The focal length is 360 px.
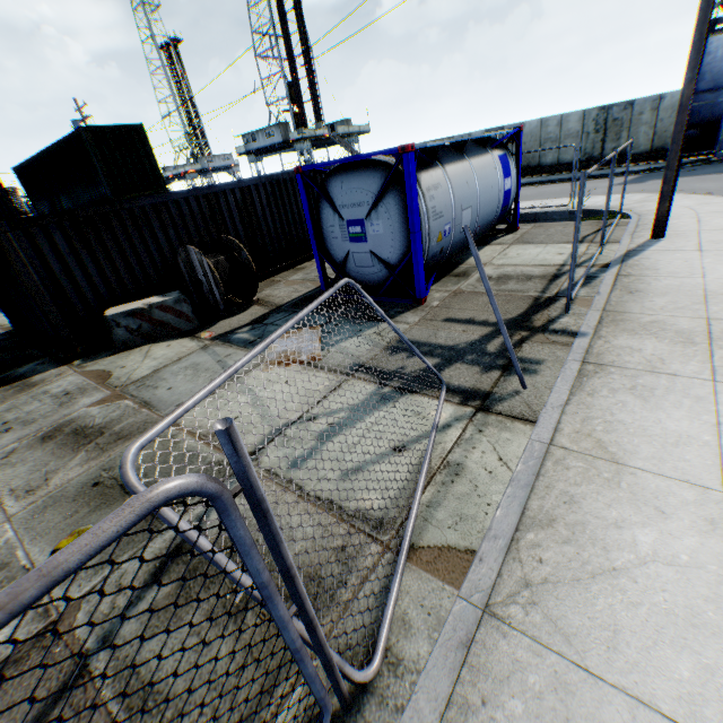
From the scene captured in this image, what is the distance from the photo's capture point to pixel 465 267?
9.63 meters

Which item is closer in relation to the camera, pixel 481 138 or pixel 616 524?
pixel 616 524

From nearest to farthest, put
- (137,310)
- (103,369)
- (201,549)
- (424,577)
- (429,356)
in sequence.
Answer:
(201,549), (424,577), (429,356), (103,369), (137,310)

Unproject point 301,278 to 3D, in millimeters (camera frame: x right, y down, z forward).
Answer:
(-1916, -2632, 11461)

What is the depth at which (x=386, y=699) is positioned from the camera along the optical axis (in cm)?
222

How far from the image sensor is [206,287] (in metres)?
9.00

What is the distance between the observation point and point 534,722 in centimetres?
203

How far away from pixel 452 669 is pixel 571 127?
29.6 m

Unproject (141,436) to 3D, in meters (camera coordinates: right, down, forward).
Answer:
(-1.24, 0.42, 2.04)

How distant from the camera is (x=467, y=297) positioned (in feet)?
25.4

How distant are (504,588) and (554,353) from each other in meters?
3.65

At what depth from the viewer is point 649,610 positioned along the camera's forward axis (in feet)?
7.86

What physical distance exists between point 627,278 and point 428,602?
7.47 meters

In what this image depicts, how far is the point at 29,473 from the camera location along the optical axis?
4836mm

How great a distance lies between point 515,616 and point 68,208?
26.4 m

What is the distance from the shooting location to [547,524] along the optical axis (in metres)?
3.03

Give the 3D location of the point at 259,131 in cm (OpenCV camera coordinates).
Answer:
(-1197, -2691, 4231)

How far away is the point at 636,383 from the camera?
4.40 metres

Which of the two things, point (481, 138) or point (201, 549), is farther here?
point (481, 138)

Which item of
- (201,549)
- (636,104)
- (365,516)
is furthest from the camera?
(636,104)

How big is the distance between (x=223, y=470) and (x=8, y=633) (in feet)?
6.72

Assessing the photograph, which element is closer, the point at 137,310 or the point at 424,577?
the point at 424,577

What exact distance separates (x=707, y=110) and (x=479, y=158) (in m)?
20.0
